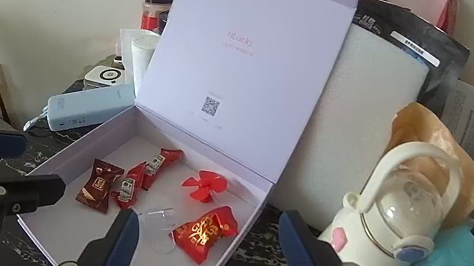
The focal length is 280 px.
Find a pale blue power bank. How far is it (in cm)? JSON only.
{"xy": [87, 108], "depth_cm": 41.6}
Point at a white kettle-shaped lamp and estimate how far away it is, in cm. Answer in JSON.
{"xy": [405, 212], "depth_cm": 17.9}
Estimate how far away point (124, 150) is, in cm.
39.6
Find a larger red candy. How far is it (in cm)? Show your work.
Location: (205, 230)
Opposite edges: (181, 249), (236, 221)
Size in the image = sqrt((236 - 181)^2 + (249 - 221)^2) = 62 px
Physical size ≈ 6.9 cm
Depth = focal length * physical size / size in the image = 280 * 6.9 / 62 = 31.2 cm
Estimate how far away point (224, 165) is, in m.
0.35
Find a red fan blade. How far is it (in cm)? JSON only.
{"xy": [205, 180], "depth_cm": 34.0}
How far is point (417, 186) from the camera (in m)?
0.19
